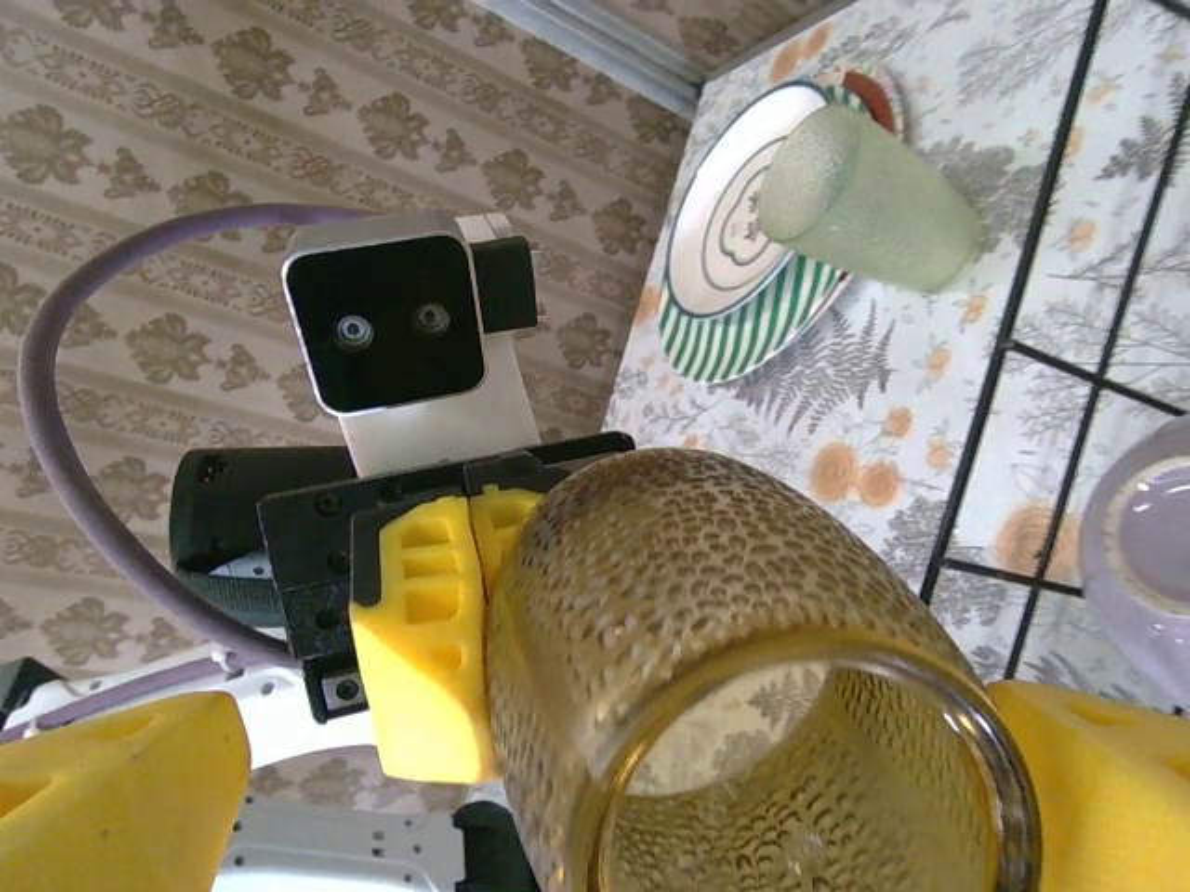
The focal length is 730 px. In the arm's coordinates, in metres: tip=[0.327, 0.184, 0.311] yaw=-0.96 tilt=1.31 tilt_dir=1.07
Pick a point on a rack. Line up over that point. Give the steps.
Rack: pixel (1097, 380)
Going straight down, the gripper lands at: (738, 739)
Error right in the picture ≈ -0.002 m
Error up in the picture ≈ 0.153 m
Picture right, in the arm's axes = (cos(yaw), sin(yaw)) = (cos(-0.96), sin(-0.96)) = (0.574, -0.819)
Picture up, in the arm's axes = (-sin(yaw), cos(yaw)) = (0.819, 0.574)
Move = error right · picture right + error up · picture up = -0.002 · (0.574, -0.819) + 0.153 · (0.819, 0.574) = (0.124, 0.089) m
Goal = tip + move = (0.327, 0.184) + (0.124, 0.089) = (0.451, 0.273) m
Length of the move = √(0.124² + 0.089²) = 0.153 m
Lined up to begin with (within 0.02 m)? 0.153 ≥ 0.02, so no
